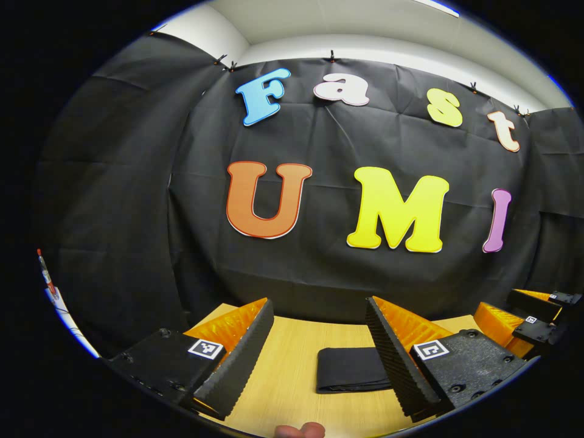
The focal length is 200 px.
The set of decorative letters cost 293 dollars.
What's farther from the viewpoint: the spot at (353,369) or the surface at (205,243)? surface at (205,243)
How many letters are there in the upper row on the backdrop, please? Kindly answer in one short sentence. There are four letters in the upper row.
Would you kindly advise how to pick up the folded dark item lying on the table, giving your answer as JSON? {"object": "folded black item on the table", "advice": "Grip it gently across its folded layers and lift it slowly so that it stays folded."}
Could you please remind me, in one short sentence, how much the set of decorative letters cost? The set of decorative letters cost 293 dollars.
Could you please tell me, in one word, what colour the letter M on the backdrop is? Yellow
